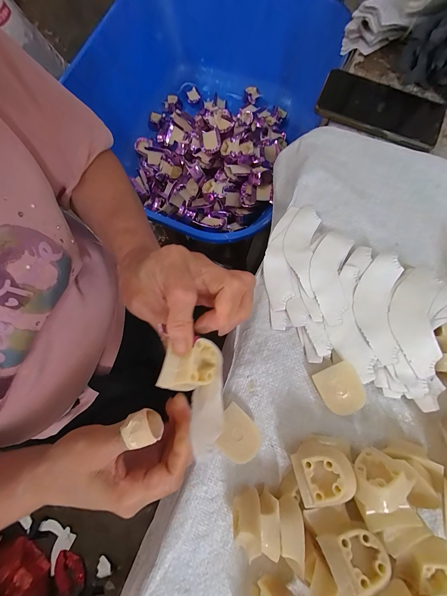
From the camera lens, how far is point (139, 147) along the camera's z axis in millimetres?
616

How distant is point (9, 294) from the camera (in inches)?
7.35

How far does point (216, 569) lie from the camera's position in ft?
0.760

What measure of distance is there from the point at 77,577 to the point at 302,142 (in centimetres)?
133.0

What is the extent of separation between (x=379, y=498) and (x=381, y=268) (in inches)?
7.92

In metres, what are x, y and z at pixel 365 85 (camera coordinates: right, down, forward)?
(0.207, -0.310, 0.369)

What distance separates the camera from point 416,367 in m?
0.237

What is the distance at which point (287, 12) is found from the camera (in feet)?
1.848

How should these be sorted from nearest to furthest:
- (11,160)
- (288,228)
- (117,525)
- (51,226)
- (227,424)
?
1. (11,160)
2. (51,226)
3. (227,424)
4. (288,228)
5. (117,525)

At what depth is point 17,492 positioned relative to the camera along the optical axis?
179 millimetres

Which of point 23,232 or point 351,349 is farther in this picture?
point 351,349

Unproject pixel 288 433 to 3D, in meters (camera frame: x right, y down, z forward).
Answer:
(0.067, 0.138, 0.258)

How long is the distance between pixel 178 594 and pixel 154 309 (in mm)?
259

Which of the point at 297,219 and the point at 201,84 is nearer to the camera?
the point at 297,219

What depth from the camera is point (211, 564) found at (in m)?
0.233

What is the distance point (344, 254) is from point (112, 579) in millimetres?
1189

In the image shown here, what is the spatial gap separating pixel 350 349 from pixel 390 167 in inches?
9.37

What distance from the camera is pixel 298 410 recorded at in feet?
0.864

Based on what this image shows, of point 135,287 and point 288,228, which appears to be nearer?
point 135,287

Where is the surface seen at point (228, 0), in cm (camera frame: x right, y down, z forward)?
(1.3, -70.9, 60.3)

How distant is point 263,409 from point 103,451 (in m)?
0.155

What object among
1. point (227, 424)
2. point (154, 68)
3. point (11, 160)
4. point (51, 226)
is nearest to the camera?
point (11, 160)

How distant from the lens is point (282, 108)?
643 mm
